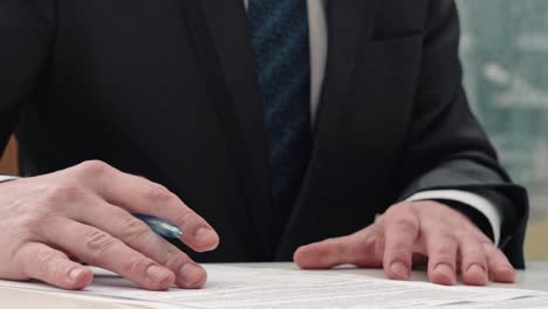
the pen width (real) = 0.010 metres
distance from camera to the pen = 1.075 metres
